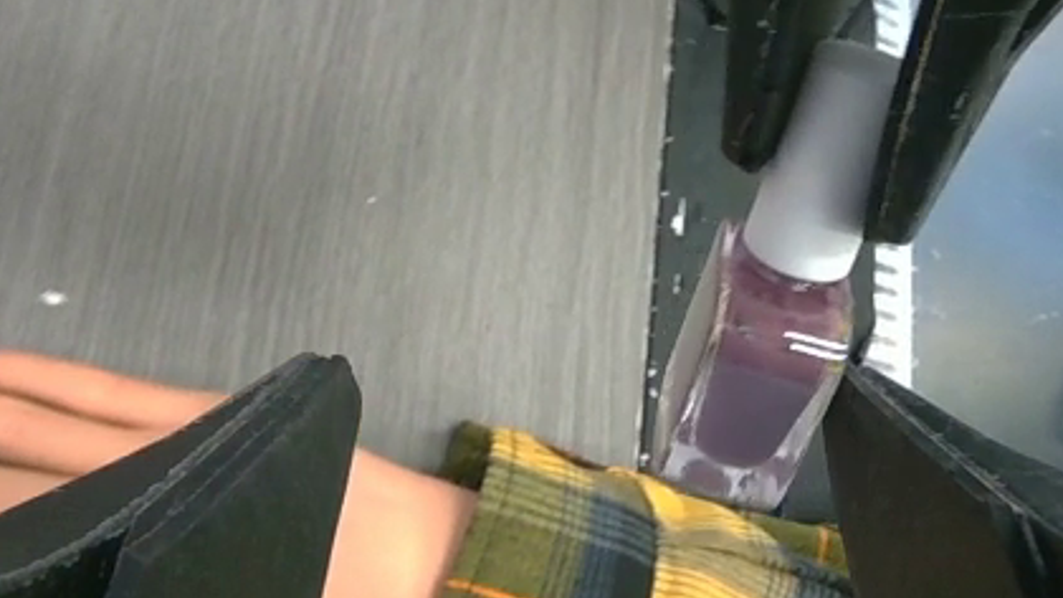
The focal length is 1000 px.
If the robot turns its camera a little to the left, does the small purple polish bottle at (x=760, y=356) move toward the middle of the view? no
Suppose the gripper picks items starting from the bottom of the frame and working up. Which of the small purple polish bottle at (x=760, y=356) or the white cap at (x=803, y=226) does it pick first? the small purple polish bottle
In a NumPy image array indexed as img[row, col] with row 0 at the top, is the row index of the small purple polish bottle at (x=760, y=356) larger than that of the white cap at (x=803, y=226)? yes
